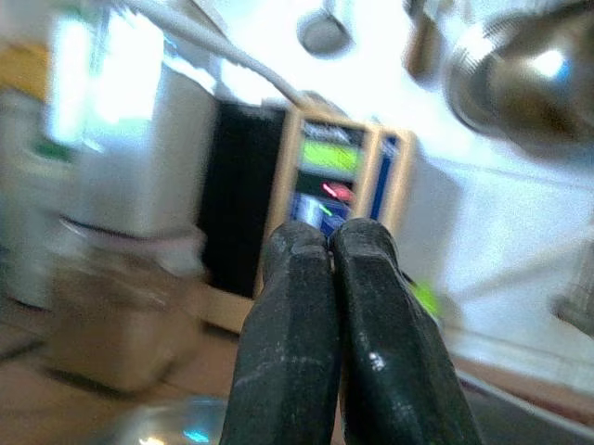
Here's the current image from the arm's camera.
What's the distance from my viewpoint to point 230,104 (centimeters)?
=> approx. 42.5 centimeters
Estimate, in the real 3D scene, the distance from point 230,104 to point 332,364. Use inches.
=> approx. 16.1 inches
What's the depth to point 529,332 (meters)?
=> approx. 0.536 meters
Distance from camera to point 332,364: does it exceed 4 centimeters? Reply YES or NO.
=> YES
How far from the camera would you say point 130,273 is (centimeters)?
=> approx. 31.2 centimeters
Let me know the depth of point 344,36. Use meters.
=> approx. 0.548 meters
